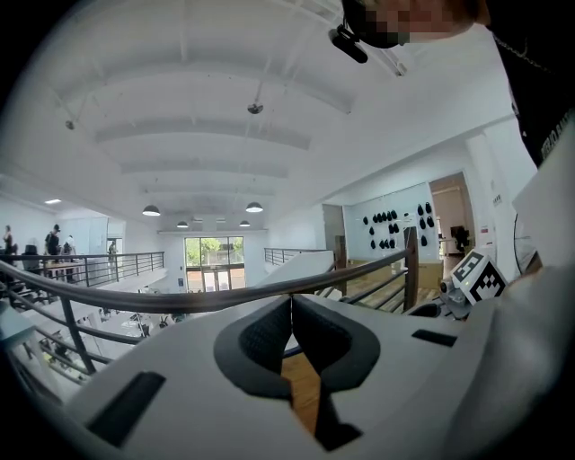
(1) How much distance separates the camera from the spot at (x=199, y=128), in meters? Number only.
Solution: 2.2
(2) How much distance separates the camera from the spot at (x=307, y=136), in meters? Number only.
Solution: 3.0
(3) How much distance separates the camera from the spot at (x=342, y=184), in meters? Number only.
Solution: 2.5
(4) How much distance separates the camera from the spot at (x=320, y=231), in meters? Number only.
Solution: 3.8
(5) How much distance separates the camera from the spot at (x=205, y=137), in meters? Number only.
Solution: 2.5
